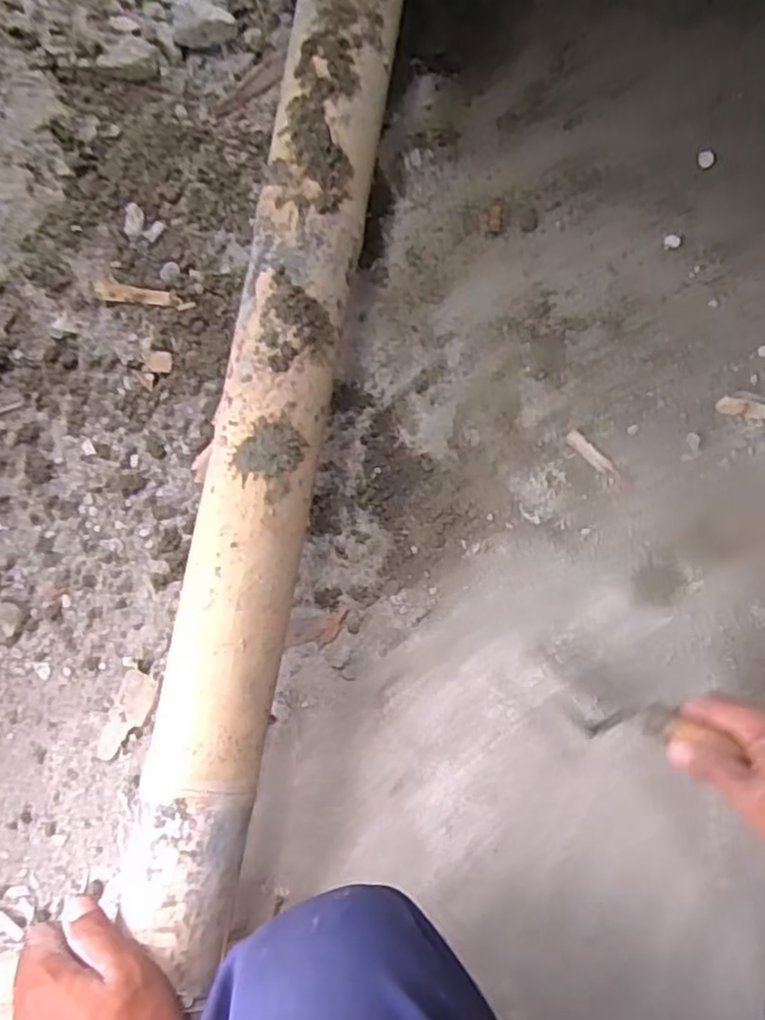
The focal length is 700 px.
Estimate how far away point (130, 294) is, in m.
0.566
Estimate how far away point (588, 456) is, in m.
0.586
